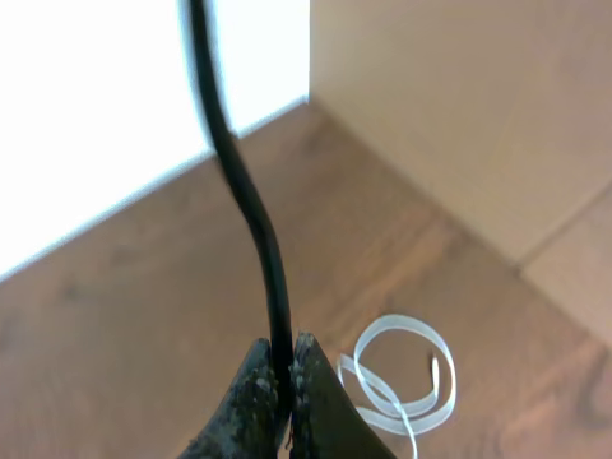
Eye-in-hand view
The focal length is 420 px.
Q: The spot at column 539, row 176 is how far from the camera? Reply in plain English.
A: 43.0 cm from the camera.
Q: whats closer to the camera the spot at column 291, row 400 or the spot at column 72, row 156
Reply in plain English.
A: The nearer one is the spot at column 291, row 400.
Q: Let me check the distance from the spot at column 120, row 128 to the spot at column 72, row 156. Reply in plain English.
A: That's roughly 6.6 cm.
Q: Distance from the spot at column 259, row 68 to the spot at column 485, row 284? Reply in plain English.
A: Roughly 41.6 cm in a straight line.
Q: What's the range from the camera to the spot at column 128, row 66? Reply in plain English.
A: Somewhere near 44.3 cm.
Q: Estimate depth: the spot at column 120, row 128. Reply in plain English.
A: Depth: 48.9 cm.
